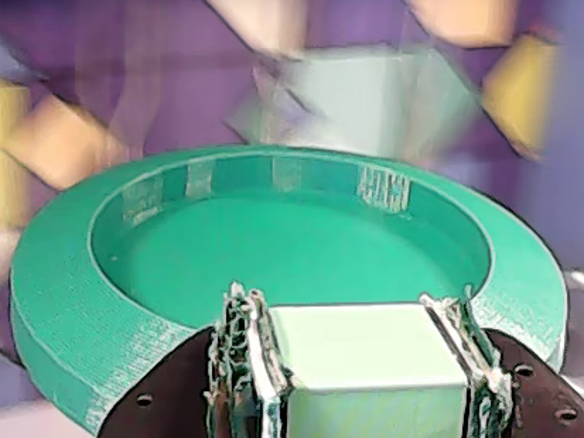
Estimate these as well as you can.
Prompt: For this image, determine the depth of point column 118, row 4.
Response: Roughly 335 mm.

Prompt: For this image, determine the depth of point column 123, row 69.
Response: Roughly 346 mm.

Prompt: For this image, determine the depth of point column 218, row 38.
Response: Roughly 359 mm.

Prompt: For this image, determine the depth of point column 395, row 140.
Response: Roughly 416 mm.

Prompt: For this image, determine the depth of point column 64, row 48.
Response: Roughly 331 mm.

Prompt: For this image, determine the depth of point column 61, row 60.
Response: Roughly 333 mm.

